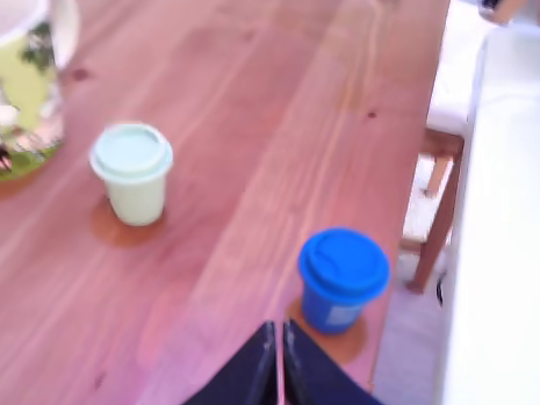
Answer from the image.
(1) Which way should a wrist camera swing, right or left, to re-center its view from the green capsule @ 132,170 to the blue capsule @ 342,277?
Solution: Right
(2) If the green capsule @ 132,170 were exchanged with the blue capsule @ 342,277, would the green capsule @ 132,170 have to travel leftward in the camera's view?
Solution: No
